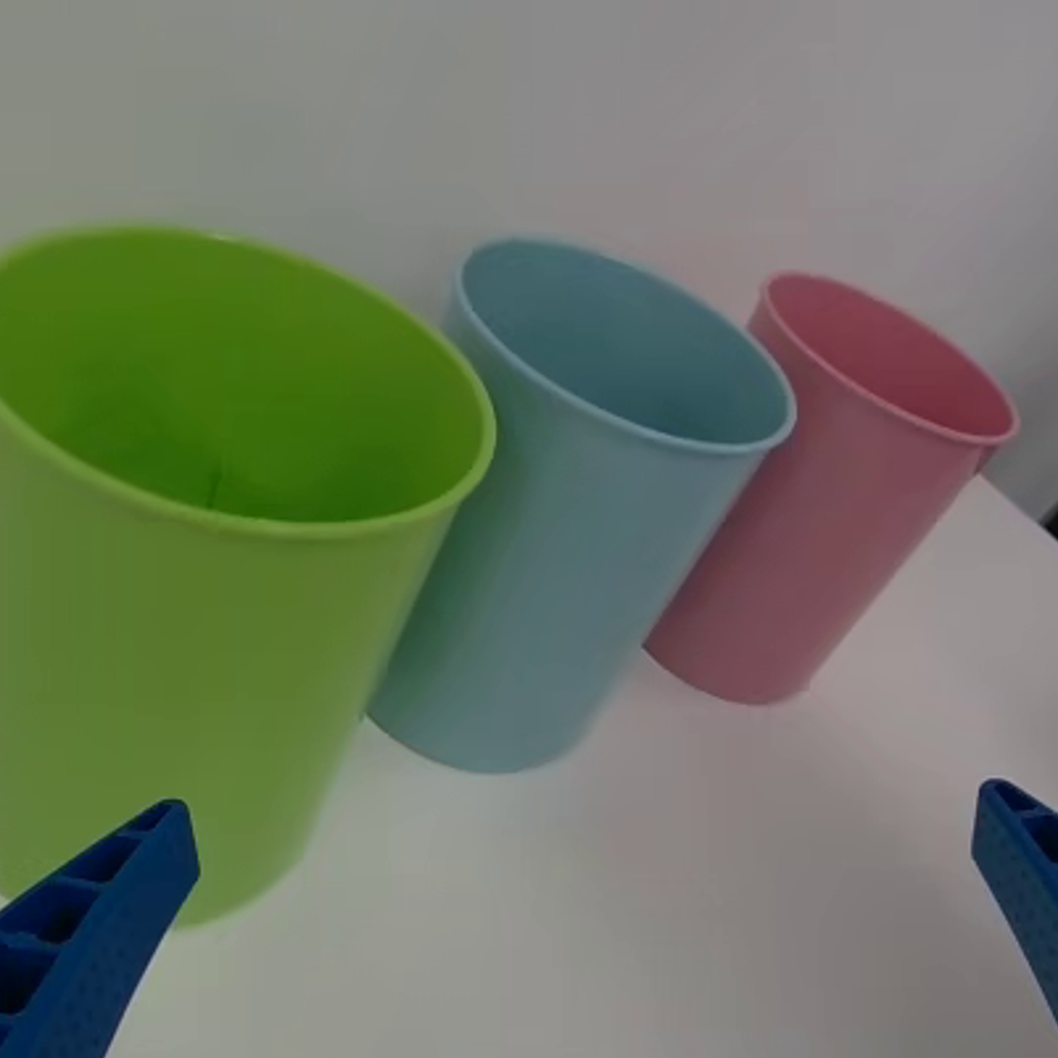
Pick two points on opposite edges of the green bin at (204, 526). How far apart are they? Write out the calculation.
Physical span ~ 26.0 cm
Edges: (229, 238), (229, 908)
Span in the image = 908 - 238 = 670 px
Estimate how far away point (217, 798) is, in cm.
35.6
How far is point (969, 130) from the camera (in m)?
0.776
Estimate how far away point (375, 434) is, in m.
0.419
